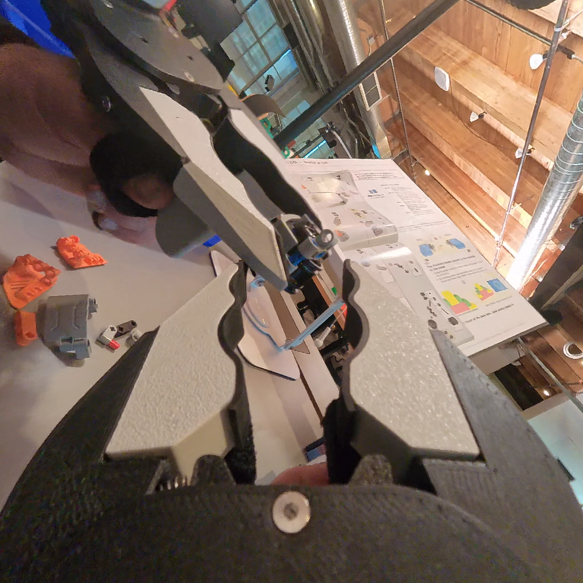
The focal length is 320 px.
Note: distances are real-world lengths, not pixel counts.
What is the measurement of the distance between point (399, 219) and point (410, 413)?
53.6 centimetres

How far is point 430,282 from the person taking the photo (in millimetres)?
471

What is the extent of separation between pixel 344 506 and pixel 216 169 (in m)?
0.130

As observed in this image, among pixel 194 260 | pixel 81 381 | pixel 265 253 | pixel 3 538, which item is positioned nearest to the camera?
pixel 3 538

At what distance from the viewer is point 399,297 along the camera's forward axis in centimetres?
43.4

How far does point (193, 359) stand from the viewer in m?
0.082

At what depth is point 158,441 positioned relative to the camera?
0.063m

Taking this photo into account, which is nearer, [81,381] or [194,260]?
[81,381]

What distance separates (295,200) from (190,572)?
0.553 feet

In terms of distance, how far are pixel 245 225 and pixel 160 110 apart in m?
0.059

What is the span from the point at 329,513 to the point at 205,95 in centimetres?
19.4

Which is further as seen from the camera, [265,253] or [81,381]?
[81,381]

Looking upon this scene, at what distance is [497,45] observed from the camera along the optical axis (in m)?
3.426

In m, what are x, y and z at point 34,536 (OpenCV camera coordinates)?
(-0.040, 0.038, 0.050)

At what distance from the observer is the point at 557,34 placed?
7.002ft

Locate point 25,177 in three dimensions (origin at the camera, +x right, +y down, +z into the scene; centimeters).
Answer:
(-23.6, -10.1, 28.5)

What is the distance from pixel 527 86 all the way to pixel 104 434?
4.757 metres

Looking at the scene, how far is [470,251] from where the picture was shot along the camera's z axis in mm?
552

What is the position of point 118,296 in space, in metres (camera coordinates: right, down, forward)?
(-0.159, 0.005, 0.293)

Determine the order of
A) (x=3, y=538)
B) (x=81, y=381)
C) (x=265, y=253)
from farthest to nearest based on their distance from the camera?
(x=81, y=381), (x=265, y=253), (x=3, y=538)

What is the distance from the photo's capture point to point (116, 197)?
149mm

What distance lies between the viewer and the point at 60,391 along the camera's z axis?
201 mm
